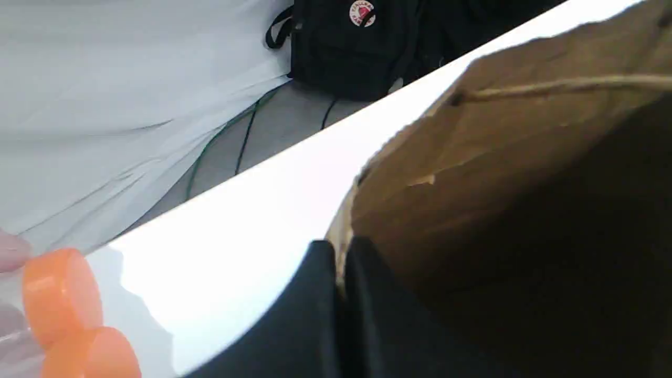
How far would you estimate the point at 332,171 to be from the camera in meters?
0.396

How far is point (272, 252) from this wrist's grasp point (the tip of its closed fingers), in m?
0.250

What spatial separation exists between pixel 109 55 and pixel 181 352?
88.4cm

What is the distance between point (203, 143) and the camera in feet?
4.124

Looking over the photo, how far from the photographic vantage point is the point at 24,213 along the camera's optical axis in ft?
3.494

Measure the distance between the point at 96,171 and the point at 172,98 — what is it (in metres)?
0.259

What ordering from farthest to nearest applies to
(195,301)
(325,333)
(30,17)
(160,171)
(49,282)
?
(160,171) → (30,17) → (195,301) → (49,282) → (325,333)

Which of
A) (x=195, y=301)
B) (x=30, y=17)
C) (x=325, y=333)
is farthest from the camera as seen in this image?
(x=30, y=17)

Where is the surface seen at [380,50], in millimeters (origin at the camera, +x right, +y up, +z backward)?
(124, 274, -1169)

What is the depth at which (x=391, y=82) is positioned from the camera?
1260 millimetres

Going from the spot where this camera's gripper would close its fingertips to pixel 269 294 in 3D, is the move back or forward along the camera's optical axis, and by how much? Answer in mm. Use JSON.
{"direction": "forward", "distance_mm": 228}

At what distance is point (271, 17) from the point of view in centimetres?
131.9

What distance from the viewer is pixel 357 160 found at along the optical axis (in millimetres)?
401

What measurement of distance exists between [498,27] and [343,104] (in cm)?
44.4

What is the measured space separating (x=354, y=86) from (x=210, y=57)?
392 mm

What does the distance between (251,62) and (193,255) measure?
3.425 ft

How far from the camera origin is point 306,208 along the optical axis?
0.381 meters

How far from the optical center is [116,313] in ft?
1.119

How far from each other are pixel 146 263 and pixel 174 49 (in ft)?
2.981

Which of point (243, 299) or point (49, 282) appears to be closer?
point (49, 282)

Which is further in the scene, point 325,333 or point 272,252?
point 272,252

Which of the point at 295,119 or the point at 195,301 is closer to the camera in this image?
the point at 195,301

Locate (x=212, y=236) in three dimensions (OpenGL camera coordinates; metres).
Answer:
(-0.092, -0.058, -0.369)

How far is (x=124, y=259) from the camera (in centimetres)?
36.0

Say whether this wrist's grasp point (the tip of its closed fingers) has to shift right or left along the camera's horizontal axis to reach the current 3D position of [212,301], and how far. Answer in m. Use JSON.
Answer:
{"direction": "left", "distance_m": 0.088}

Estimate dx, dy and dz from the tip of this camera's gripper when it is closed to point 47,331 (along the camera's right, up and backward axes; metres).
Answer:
(-0.079, -0.017, -0.008)

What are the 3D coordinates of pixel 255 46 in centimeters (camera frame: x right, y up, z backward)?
(-21.2, 32.4, -133.8)
